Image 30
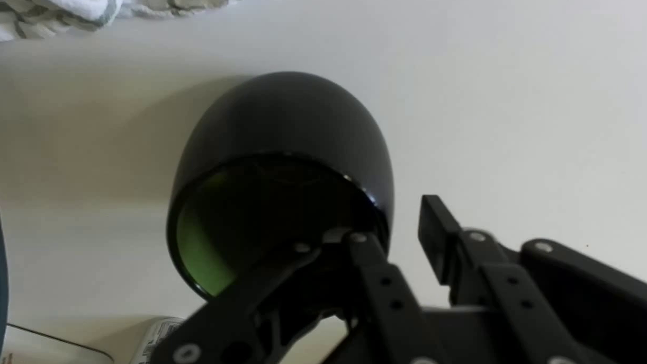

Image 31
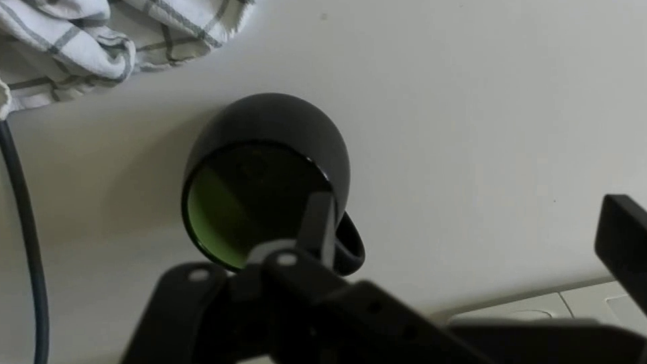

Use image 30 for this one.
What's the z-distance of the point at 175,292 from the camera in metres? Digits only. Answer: 0.304
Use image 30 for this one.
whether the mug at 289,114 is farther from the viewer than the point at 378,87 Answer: no
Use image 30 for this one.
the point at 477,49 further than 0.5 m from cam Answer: no
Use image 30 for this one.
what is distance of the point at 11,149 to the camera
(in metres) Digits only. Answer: 0.244
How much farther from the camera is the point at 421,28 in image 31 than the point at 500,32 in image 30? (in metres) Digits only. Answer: 0.129
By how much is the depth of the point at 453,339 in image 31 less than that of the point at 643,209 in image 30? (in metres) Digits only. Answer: 0.176
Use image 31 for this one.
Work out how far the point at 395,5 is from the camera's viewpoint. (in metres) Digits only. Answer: 0.328
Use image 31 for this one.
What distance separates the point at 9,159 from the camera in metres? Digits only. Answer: 0.371
